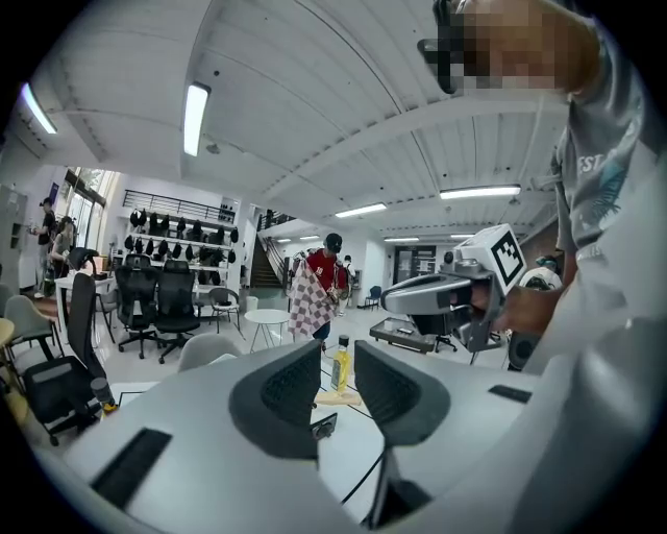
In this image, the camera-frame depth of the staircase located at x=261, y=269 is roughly 5.3 m.
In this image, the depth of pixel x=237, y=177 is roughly 2.7 m.
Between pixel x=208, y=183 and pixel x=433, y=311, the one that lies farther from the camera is pixel x=208, y=183.
